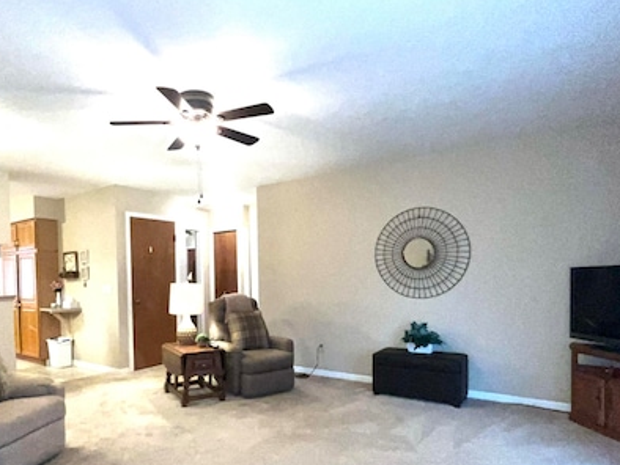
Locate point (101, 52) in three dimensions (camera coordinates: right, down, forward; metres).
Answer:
(-1.16, -0.98, 2.49)

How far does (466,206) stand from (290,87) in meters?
2.54

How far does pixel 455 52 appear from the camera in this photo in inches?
111

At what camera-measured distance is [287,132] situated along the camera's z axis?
4.05 meters

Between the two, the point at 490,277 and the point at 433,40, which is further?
the point at 490,277

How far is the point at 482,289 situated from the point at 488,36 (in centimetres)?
273

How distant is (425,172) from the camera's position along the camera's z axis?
5.11 m

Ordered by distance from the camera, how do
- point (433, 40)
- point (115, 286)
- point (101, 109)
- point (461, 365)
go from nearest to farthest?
point (433, 40)
point (101, 109)
point (461, 365)
point (115, 286)

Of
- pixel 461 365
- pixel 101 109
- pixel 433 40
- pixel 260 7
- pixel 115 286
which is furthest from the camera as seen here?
pixel 115 286

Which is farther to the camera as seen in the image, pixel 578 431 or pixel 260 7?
pixel 578 431

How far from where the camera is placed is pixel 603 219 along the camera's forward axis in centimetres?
427

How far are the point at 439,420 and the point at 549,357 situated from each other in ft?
4.19

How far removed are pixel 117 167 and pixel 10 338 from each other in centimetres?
223

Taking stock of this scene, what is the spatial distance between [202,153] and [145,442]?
2.82 meters

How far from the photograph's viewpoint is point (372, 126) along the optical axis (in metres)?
4.04

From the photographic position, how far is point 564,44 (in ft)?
9.29

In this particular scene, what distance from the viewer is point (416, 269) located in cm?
508

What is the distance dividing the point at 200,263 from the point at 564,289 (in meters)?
5.02

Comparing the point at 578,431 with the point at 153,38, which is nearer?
the point at 153,38

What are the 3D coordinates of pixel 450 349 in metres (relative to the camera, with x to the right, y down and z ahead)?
(1.45, 1.26, 4.84)

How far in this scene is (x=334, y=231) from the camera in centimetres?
564

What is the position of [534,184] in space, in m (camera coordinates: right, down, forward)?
(2.04, -0.41, 4.58)

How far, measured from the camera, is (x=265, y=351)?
4.82 meters
